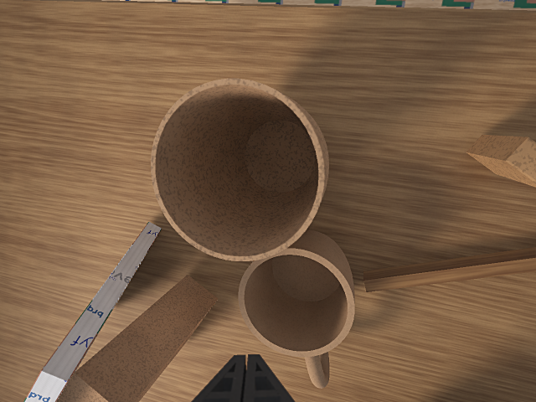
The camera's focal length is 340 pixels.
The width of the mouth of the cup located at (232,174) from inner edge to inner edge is 8 cm.
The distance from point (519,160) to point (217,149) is 17 cm.
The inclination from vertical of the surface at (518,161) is 89°.
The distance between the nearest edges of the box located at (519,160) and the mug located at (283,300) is 10 cm.
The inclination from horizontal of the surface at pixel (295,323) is 85°.
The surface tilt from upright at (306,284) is 90°.
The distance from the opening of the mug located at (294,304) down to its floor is 6 cm.
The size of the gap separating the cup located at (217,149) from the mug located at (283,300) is 1 cm.
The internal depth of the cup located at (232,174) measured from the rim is 10 cm.
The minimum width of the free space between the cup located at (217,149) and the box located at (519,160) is 8 cm.
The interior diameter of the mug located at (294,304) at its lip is 6 cm.
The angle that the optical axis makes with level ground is 71°.
